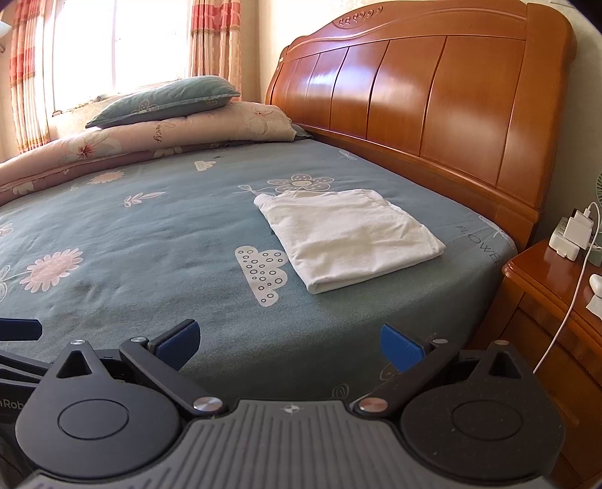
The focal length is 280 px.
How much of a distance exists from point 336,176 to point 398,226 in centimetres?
34.3

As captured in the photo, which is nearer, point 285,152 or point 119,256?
point 119,256

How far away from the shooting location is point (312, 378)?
30.6 centimetres

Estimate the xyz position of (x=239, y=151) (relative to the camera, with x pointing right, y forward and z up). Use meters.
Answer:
(-0.204, 1.015, 0.410)

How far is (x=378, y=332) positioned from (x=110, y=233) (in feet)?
1.694

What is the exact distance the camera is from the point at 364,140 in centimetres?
88.4

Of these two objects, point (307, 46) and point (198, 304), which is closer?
point (198, 304)

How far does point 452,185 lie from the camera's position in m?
0.595

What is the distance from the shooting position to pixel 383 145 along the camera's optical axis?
81.7cm

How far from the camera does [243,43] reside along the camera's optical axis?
6.746ft

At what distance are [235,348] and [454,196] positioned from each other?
2.008ft

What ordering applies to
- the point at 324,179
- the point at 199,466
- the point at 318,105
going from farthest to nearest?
1. the point at 318,105
2. the point at 324,179
3. the point at 199,466

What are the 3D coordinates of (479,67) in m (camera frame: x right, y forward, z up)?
(0.455, 0.446, 0.461)

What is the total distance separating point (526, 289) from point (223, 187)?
0.664 meters

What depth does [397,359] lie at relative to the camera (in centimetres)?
11.5

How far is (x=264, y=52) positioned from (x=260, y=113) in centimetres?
153.4

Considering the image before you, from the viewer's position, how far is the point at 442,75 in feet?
1.809

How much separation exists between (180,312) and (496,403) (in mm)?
318

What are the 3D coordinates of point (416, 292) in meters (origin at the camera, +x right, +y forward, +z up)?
(0.161, 0.337, -0.045)

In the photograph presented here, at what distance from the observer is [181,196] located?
62.2 centimetres

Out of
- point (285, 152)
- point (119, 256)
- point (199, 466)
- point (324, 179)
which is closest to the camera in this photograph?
point (199, 466)

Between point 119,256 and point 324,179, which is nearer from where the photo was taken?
point 119,256

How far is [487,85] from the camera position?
43.8 centimetres
